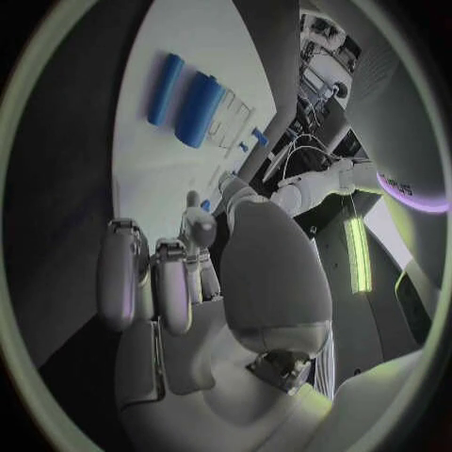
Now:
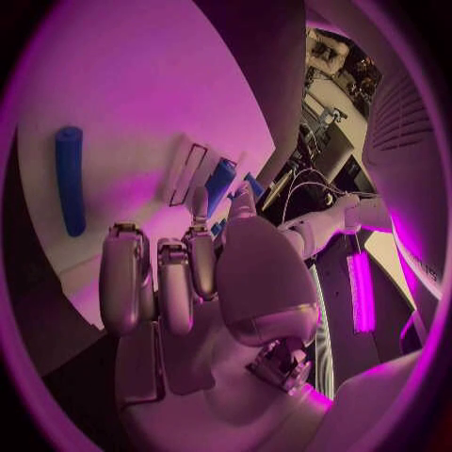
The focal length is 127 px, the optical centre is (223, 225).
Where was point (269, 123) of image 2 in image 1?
[272, 88]
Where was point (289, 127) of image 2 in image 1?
[288, 95]
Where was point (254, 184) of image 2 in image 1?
[261, 137]
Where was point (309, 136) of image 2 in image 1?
[308, 108]
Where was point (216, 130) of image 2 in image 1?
[238, 86]
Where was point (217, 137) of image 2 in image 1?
[238, 92]
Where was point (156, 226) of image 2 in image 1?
[192, 152]
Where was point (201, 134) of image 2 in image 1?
[230, 86]
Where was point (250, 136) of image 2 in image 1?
[258, 95]
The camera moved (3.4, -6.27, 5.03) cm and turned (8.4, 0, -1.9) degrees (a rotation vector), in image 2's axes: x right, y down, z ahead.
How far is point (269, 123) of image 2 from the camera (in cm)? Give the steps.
In image 1: (272, 88)
Lens distortion: too large to triangulate
Depth ≈ 18.7 cm
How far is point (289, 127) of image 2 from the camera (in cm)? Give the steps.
In image 1: (288, 95)
Lens distortion: too large to triangulate
Depth ≈ 27.9 cm
